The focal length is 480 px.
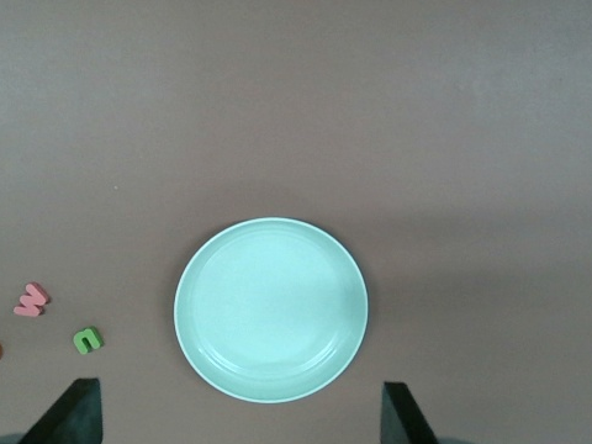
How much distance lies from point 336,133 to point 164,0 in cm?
21.1

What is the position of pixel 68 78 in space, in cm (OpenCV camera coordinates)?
(-22.2, -14.0, 45.2)

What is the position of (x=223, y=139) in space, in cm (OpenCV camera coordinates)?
(-7.3, -8.3, 47.9)

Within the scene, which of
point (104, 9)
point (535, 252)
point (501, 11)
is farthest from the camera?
point (535, 252)

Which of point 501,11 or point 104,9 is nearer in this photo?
point 104,9

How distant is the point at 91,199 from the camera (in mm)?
474

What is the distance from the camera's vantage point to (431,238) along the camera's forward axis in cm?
52.0

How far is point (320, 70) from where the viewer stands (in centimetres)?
47.8

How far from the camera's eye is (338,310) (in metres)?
0.52

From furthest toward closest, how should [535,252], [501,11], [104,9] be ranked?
[535,252], [501,11], [104,9]

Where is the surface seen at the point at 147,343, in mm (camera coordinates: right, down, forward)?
(-160, 130, 506)

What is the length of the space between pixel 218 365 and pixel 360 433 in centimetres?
18.5

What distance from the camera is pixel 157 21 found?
1.486 ft

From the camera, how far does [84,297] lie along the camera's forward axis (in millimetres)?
490

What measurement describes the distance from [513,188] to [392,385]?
1.433 feet

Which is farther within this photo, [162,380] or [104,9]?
[162,380]

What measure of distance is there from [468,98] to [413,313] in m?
0.24

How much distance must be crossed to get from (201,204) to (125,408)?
0.24 meters

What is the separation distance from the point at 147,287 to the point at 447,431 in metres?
0.38

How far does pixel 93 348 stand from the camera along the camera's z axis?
0.50 meters

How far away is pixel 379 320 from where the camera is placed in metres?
0.53

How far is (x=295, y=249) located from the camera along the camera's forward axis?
501mm

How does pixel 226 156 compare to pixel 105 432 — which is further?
pixel 105 432
